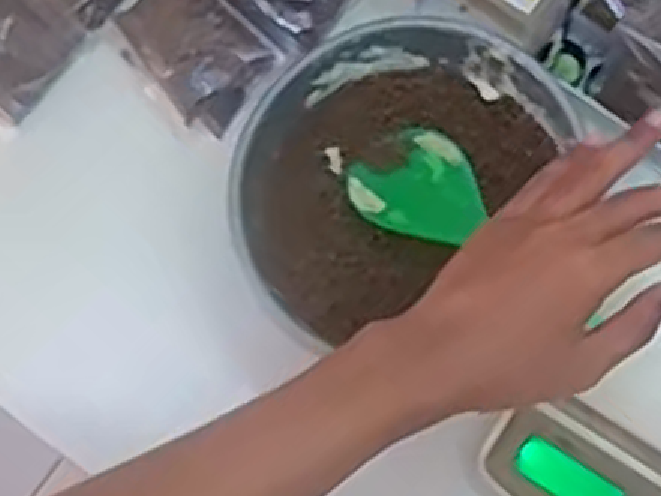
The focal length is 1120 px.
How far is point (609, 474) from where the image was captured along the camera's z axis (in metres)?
0.63

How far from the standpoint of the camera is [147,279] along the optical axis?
0.74 metres

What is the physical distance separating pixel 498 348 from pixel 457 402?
2.9cm

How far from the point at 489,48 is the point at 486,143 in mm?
69

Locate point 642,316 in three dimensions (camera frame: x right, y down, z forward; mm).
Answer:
(141, 31, 494)

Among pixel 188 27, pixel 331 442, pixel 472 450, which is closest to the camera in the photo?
pixel 331 442

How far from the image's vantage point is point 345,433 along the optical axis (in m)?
0.46

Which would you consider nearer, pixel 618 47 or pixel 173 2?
pixel 618 47

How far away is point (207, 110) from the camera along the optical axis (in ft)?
2.35

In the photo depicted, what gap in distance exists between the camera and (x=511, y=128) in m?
0.66

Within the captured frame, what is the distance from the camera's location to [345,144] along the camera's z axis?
2.200ft

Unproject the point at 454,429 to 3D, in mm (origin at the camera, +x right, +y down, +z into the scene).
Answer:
(72, 104, 643)

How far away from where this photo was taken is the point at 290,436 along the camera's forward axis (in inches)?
18.10

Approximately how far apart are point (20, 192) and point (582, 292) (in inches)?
16.54

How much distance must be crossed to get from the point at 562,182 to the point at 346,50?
0.629ft

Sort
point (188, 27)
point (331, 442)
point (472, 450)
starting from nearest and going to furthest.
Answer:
point (331, 442) → point (472, 450) → point (188, 27)

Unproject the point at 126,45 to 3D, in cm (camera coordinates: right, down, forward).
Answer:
(-13.3, -13.4, 75.4)

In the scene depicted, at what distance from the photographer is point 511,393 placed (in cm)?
47.7

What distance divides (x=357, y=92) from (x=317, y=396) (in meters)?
0.26

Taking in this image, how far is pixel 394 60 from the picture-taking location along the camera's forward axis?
662 mm

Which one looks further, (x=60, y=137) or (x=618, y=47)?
(x=60, y=137)

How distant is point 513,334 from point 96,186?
1.175ft
